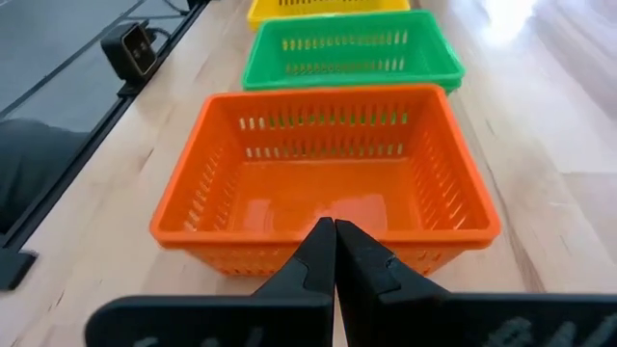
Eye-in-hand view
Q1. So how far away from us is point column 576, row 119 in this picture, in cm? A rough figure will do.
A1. 26

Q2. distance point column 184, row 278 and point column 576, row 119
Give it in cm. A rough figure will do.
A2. 33

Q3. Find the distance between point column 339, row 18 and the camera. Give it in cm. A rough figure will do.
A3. 28

